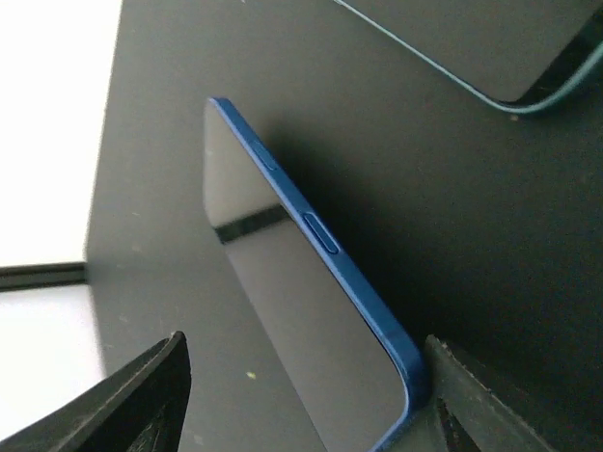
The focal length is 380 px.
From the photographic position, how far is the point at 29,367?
52.1 centimetres

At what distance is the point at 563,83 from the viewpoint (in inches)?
3.03

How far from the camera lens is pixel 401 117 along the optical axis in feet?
0.364

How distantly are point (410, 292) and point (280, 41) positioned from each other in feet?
0.377

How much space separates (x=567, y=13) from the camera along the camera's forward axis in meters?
0.072

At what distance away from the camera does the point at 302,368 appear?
0.466 feet

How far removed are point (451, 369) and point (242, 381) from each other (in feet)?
0.446

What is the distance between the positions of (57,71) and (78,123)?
6.9 cm

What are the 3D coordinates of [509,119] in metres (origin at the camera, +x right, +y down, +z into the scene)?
(0.048, -0.025, 0.087)

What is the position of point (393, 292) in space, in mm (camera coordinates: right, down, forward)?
(28, 20, 116)

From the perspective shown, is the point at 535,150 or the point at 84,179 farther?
the point at 84,179

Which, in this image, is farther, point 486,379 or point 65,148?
point 65,148

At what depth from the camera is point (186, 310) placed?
0.252 m

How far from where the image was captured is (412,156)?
0.109 m

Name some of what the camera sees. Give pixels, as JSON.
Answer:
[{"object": "blue phone", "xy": [292, 312]}]

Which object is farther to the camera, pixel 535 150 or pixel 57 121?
pixel 57 121

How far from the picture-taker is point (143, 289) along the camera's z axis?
1.091ft

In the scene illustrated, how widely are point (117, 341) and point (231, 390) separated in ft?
0.923
